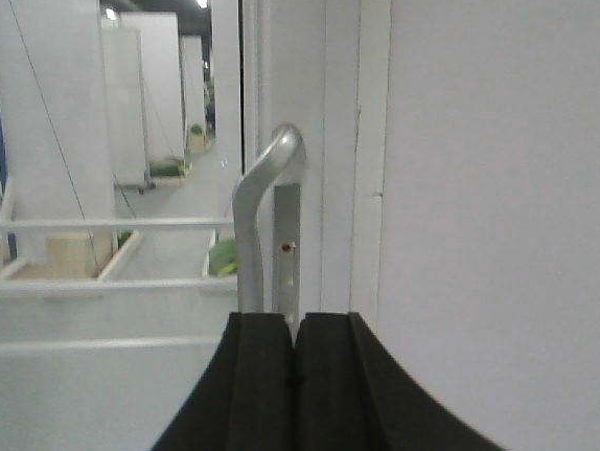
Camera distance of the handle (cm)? 44.4 centimeters
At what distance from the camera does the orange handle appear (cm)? no orange handle visible
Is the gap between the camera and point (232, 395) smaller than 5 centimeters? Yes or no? no
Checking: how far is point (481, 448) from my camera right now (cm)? 7.3 centimeters
